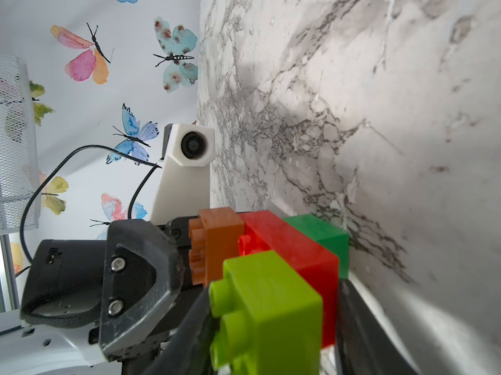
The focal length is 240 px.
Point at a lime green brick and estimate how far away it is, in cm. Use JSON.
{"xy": [267, 306], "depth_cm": 6.3}
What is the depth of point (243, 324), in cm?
6.2
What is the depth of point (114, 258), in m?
0.123
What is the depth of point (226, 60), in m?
0.307
